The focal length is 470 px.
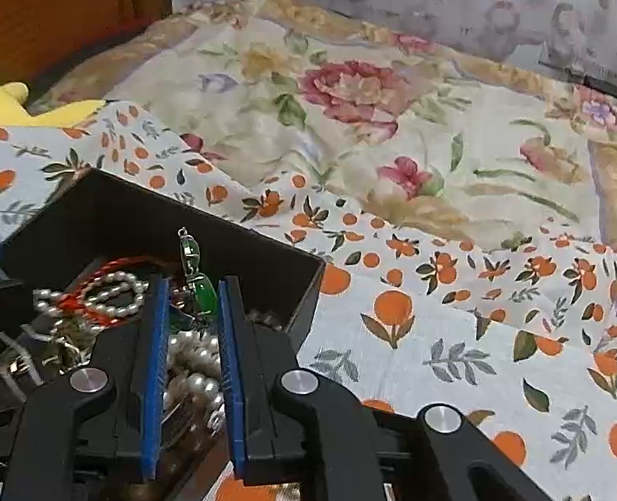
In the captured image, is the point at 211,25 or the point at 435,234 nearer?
the point at 435,234

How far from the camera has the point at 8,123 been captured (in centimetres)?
50.2

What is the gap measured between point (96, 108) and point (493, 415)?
1.993 feet

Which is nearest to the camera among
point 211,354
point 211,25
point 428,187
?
point 211,354

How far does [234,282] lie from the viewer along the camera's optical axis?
11.9cm

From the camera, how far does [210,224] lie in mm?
199

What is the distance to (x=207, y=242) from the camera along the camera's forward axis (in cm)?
20.6

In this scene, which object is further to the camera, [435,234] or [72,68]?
[72,68]

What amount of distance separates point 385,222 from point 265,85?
457mm

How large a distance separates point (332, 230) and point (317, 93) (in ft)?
1.370

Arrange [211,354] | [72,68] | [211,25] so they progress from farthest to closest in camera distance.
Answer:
[211,25] → [72,68] → [211,354]

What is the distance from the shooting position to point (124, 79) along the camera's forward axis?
83.5 centimetres

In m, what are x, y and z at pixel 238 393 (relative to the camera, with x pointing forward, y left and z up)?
(0.083, 0.012, -0.027)

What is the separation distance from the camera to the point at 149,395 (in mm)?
80

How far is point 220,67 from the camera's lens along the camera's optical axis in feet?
3.121

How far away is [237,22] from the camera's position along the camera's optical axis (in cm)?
108.0

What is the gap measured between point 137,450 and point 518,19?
2011mm

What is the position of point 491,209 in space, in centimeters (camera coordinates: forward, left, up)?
(72.9, -30.6, 5.6)

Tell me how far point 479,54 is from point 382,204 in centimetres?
143.9

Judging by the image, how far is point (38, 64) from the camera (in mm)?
859

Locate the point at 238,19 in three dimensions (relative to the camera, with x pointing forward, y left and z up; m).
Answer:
(1.086, 0.162, 0.592)

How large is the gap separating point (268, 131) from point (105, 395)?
0.788 meters

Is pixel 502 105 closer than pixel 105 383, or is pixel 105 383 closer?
pixel 105 383
